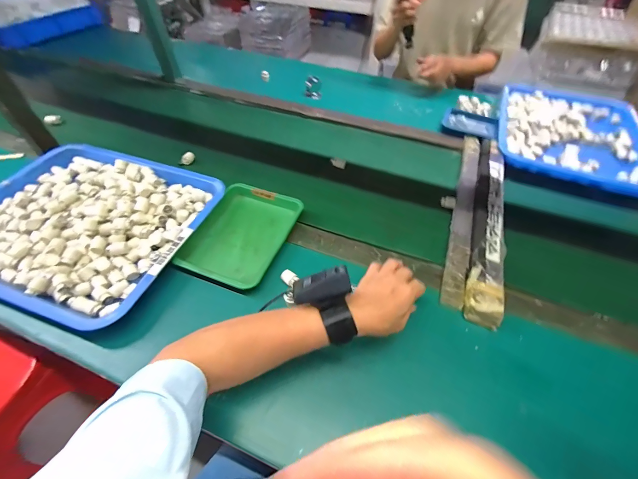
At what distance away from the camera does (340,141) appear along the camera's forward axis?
2.568ft

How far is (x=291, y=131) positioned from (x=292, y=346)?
2.031 feet

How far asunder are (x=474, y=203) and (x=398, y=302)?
13.52 inches

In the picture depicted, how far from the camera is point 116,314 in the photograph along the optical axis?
412mm

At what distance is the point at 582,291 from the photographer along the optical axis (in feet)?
2.506

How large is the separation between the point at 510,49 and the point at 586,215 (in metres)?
1.859

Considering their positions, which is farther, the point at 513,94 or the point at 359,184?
the point at 513,94

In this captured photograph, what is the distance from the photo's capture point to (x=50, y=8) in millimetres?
1195

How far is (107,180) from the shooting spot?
23.08 inches

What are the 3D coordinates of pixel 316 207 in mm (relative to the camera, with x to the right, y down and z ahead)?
(-8, -88, 814)

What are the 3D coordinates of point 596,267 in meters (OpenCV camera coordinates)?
(0.716, 0.073, 0.752)

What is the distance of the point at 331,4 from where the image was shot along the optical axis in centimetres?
200.9

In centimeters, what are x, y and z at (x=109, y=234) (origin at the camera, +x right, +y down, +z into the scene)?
(-36.8, -0.9, 51.2)

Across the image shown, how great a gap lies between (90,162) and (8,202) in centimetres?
16.7

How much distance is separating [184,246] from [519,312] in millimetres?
568

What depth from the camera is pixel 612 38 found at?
1576 mm

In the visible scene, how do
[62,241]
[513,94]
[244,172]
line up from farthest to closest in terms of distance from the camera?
1. [513,94]
2. [244,172]
3. [62,241]

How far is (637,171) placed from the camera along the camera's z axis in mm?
673

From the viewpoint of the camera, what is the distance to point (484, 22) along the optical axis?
37.17 inches

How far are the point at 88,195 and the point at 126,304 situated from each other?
304 millimetres

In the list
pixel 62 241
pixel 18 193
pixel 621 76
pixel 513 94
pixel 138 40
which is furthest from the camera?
pixel 621 76

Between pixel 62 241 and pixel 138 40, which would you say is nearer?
pixel 62 241

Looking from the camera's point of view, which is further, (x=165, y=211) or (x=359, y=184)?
(x=359, y=184)
